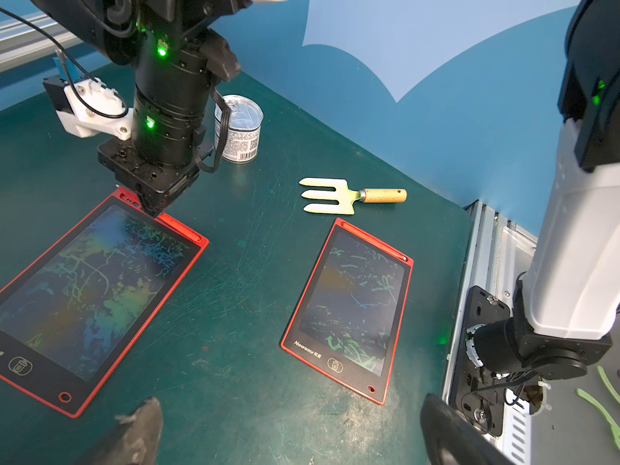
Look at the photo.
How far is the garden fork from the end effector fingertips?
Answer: around 15.4 in
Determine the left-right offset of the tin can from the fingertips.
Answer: left: 2.9 in
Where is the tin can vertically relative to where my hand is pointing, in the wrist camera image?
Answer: up: 2.7 in
